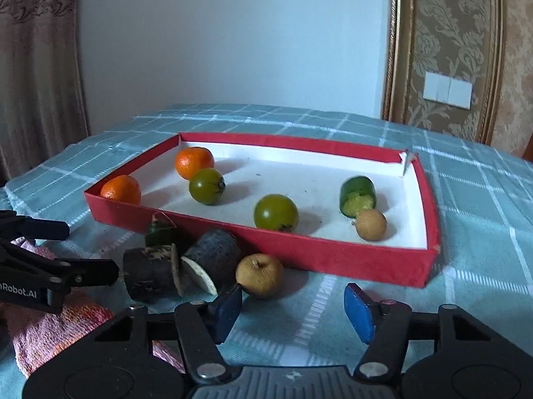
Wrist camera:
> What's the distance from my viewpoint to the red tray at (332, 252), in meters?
0.172 meters
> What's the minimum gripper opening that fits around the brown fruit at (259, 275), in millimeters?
29 millimeters
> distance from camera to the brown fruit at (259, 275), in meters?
0.159 meters
